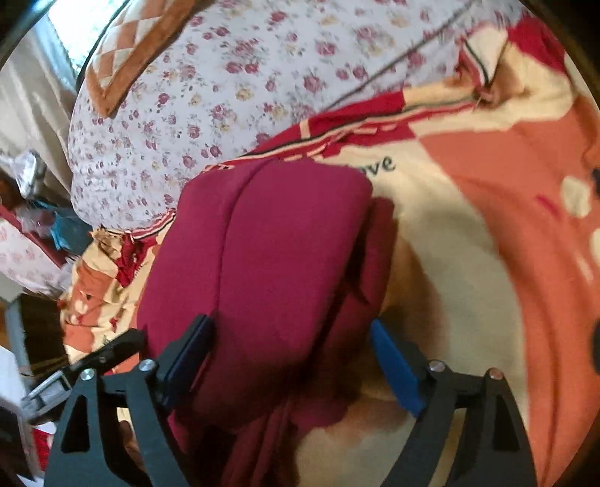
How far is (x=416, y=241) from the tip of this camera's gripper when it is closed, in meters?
0.09

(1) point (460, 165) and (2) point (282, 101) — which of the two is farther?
(2) point (282, 101)

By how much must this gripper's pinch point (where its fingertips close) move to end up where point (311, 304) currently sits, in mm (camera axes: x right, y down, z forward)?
(9, -15, -29)

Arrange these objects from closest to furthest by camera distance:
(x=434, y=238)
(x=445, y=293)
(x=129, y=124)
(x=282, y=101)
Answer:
(x=445, y=293) → (x=434, y=238) → (x=282, y=101) → (x=129, y=124)

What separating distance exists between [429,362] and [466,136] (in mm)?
211

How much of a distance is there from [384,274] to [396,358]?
56 millimetres

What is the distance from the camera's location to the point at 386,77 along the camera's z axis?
209 millimetres

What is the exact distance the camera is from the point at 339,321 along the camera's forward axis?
0.11 metres

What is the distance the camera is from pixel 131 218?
506 millimetres

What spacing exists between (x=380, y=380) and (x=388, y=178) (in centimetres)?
15.7

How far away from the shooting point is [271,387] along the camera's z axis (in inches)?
3.75

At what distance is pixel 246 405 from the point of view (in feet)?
0.30

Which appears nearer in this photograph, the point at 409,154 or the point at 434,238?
the point at 434,238

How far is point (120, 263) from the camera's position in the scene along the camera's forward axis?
50.0 cm

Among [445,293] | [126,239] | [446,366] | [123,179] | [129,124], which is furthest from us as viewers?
[126,239]

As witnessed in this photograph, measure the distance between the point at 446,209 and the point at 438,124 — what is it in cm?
13.8

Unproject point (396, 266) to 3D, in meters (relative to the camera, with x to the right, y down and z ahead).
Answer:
(0.067, 0.007, 0.133)

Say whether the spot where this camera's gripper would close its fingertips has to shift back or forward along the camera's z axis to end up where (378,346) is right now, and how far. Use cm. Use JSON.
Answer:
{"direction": "back", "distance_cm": 3.1}

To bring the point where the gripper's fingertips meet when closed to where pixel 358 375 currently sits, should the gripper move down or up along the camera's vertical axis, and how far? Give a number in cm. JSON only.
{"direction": "down", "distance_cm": 2.9}

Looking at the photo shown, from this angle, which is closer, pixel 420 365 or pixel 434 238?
pixel 420 365

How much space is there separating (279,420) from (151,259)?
43.6 centimetres

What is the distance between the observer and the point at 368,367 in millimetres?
110

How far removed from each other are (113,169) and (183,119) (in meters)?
0.32

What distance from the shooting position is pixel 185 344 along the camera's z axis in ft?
0.28

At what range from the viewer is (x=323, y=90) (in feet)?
0.81

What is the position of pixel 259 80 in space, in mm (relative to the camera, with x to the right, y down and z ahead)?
(-45, -255, 260)

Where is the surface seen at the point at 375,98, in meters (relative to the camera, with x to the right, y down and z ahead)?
(0.109, -0.200, 0.227)
